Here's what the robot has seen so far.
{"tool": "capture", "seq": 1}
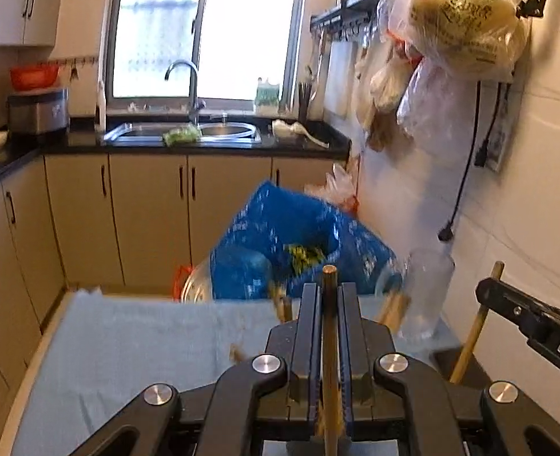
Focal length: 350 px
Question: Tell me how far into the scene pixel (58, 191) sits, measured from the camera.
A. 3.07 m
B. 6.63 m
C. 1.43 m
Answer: C. 1.43 m

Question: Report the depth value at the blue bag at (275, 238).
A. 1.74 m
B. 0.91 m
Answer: B. 0.91 m

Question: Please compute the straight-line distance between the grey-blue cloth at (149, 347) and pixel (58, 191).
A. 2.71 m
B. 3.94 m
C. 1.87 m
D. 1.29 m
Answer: D. 1.29 m

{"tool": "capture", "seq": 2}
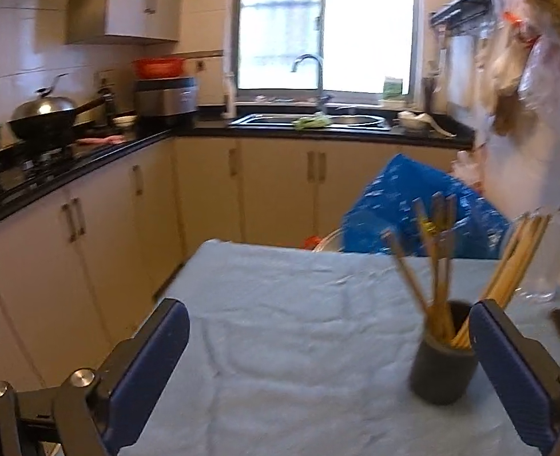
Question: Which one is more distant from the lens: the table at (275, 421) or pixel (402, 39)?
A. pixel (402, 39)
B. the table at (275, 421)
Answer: A. pixel (402, 39)

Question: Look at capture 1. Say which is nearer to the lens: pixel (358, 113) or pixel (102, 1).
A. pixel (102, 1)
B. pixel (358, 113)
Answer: B. pixel (358, 113)

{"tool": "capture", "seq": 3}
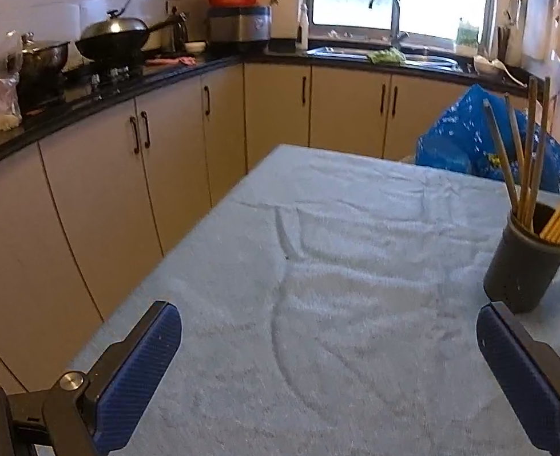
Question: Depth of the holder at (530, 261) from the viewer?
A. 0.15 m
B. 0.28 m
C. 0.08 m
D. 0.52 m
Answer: B. 0.28 m

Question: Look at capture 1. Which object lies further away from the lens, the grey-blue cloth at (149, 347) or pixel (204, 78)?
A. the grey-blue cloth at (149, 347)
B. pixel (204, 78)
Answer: B. pixel (204, 78)

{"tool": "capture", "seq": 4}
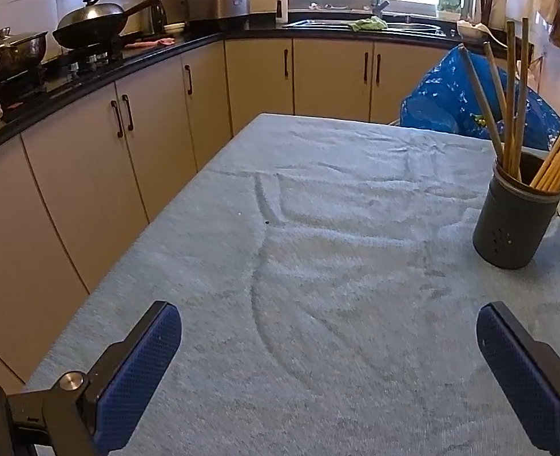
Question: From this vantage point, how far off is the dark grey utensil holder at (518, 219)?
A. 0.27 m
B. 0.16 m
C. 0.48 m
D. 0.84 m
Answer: A. 0.27 m

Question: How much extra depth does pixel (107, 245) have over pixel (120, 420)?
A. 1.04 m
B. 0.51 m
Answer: A. 1.04 m

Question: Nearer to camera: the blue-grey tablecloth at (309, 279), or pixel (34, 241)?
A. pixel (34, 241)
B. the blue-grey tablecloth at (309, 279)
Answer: B. the blue-grey tablecloth at (309, 279)

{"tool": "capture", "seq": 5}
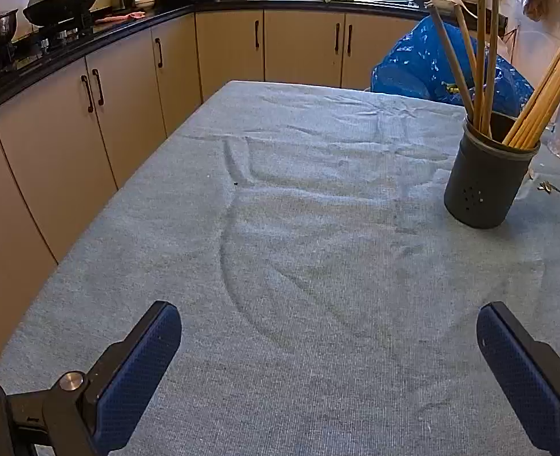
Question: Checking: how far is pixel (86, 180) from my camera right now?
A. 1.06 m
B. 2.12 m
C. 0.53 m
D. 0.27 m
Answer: A. 1.06 m

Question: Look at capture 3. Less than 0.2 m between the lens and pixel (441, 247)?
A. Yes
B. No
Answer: B. No

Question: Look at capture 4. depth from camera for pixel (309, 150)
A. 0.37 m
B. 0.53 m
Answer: B. 0.53 m

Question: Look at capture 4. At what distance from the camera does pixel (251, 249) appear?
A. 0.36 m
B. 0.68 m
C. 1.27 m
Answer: A. 0.36 m

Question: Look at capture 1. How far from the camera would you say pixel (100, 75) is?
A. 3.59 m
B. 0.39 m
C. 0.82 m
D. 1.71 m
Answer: D. 1.71 m

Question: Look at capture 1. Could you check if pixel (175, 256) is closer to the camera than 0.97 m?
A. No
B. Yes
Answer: A. No

